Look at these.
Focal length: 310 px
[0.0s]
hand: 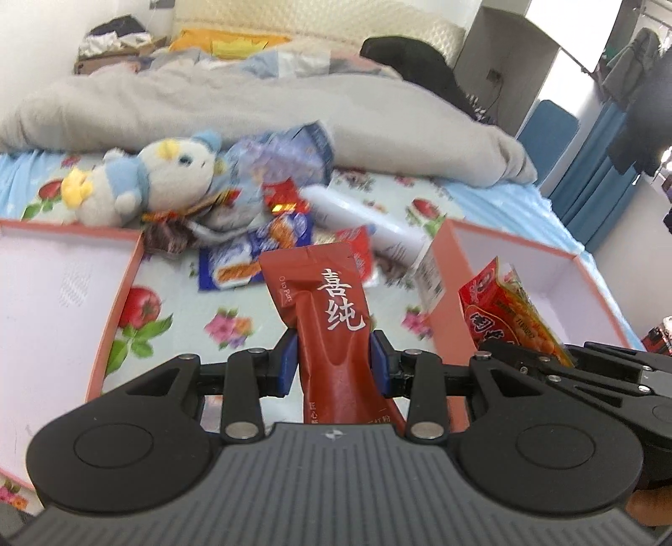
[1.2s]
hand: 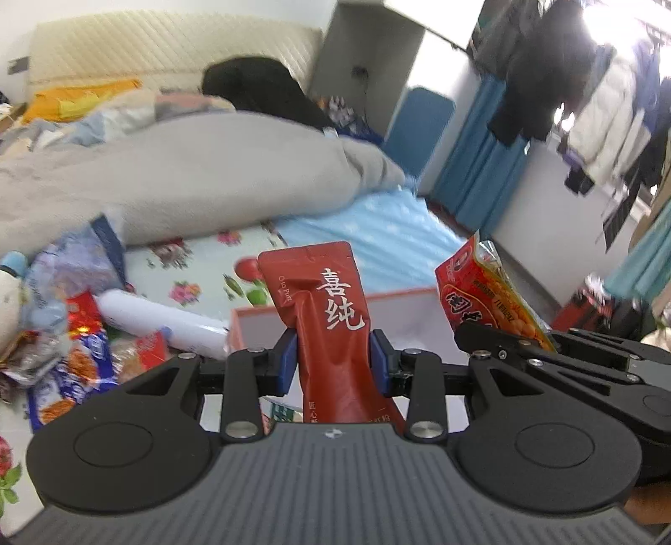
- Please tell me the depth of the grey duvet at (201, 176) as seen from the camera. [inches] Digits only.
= 24.8
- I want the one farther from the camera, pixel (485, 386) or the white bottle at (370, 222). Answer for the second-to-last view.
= white bottle at (370, 222)
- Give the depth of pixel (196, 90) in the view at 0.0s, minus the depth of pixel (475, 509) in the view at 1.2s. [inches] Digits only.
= 22.7
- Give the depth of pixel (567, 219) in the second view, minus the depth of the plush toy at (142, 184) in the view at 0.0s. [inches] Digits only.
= 53.1
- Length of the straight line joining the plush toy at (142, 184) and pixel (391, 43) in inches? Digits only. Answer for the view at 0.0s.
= 46.2
